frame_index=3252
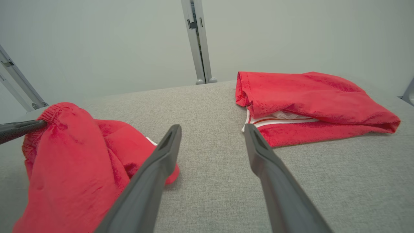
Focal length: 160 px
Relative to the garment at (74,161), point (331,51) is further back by 52 centimetres.
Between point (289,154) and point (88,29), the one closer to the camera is point (289,154).
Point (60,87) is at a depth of 88 centimetres.
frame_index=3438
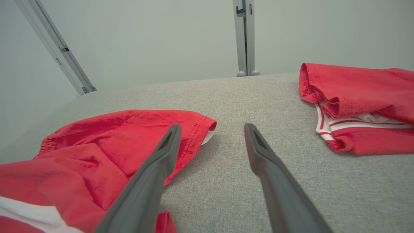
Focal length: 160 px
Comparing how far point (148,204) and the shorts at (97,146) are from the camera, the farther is the shorts at (97,146).
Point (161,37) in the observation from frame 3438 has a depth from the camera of 76 centimetres.
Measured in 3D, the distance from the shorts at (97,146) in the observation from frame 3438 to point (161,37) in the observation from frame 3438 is 67 centimetres.
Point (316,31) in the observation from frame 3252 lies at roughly 65 centimetres from the camera.
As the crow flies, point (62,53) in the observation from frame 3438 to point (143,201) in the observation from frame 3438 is 120 centimetres.
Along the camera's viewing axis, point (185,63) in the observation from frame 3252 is 77 centimetres out.
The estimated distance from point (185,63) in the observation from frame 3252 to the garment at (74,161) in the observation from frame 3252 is 67 centimetres.
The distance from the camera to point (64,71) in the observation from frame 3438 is 86 centimetres.
